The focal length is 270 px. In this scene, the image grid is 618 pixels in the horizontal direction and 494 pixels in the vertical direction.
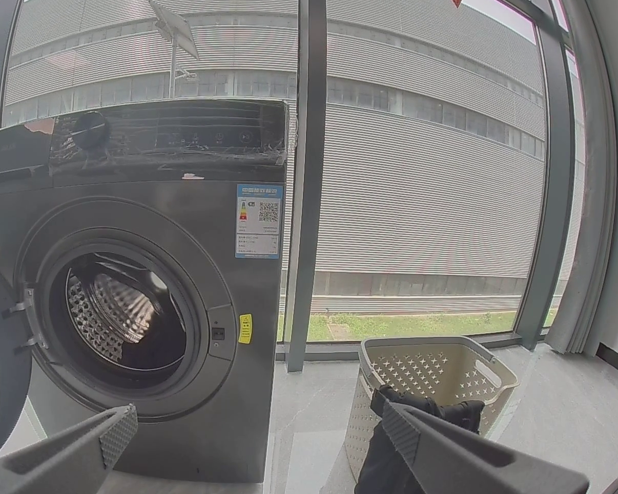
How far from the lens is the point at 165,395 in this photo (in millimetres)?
416

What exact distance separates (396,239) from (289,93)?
742mm

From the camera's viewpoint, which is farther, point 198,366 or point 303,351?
point 303,351

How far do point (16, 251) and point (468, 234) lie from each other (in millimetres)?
1632

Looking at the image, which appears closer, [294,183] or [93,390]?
[93,390]

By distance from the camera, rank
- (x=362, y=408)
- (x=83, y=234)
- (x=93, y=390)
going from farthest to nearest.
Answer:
(x=362, y=408) > (x=93, y=390) > (x=83, y=234)

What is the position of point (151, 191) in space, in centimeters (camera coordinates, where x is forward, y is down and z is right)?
(34.5, -8.7, -22.6)

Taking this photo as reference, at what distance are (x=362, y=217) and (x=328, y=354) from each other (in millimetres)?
614

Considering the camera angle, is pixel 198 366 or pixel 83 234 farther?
pixel 198 366

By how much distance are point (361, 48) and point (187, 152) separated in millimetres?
1011

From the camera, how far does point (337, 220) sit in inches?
43.17

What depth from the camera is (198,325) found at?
40.7 cm

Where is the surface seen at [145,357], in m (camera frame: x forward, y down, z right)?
(0.463, 0.235, -0.341)

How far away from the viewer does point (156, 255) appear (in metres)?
0.371

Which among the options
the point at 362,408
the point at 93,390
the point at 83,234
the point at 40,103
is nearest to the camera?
the point at 83,234

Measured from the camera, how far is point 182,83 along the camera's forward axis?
2.846 feet

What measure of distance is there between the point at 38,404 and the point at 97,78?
1.198 metres

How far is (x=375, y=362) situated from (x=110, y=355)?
2.228 feet

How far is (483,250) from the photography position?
1320 mm

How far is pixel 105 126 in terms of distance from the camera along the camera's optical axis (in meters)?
0.308

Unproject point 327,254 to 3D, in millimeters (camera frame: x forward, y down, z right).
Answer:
(1118, 29, 76)

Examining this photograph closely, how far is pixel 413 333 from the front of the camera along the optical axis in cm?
132.2

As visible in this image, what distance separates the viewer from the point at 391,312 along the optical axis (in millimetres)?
1265
